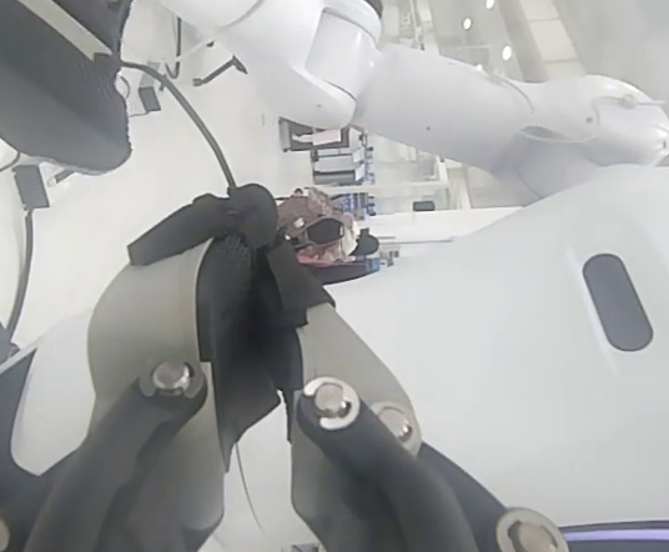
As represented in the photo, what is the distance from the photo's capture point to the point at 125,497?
7.3 cm

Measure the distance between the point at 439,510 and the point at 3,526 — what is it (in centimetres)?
5.8

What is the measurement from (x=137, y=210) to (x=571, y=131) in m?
2.051

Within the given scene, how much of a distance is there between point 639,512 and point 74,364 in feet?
1.365

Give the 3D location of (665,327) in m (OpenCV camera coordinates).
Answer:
(0.187, 0.029, 0.353)

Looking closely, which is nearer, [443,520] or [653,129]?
[443,520]

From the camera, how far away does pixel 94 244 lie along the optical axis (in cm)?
191.0

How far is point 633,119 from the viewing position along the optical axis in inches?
20.95

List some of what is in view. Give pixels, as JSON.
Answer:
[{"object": "black zip tie", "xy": [199, 134]}]

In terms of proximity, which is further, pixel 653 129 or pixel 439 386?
pixel 653 129

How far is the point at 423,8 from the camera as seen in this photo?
5.656 m

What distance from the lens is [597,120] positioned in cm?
52.6

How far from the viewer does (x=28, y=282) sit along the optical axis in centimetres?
153.1

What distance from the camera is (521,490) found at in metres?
0.361

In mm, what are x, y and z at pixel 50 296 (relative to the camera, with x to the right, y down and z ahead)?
(-906, 62, 1644)

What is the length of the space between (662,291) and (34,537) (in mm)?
374

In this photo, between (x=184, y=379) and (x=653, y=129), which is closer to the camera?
(x=184, y=379)

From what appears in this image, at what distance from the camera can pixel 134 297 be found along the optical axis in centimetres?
11.1
